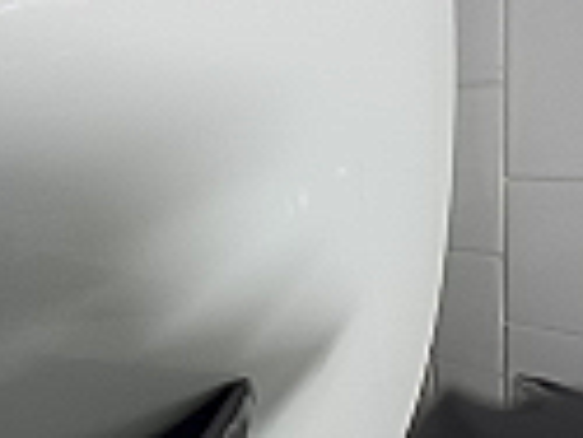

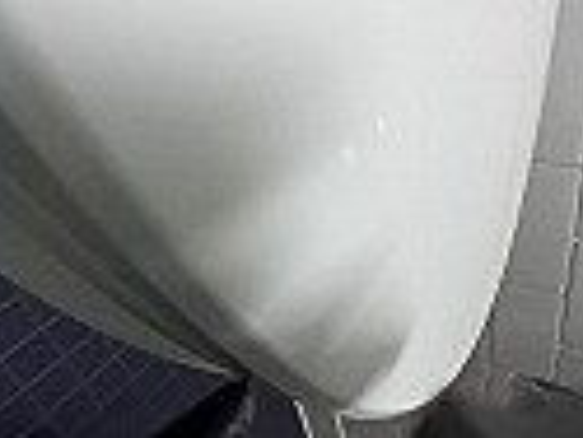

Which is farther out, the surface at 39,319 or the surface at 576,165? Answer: surface at 39,319
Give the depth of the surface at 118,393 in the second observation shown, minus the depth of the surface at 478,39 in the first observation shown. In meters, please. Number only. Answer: 0.274
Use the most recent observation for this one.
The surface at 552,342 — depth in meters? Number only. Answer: 0.480
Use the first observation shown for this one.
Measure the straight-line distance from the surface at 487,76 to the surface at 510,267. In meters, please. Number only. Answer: 0.177
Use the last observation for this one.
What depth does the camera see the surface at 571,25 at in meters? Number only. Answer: 0.327
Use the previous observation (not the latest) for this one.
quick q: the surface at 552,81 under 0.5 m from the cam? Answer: yes
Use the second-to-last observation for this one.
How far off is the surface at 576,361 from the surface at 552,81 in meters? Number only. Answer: 0.271
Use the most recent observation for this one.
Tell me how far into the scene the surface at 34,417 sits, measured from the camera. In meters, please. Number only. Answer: 0.507
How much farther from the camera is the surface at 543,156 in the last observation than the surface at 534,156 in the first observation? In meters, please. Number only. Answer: 0.054
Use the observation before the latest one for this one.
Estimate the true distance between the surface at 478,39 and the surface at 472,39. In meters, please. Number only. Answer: 0.003
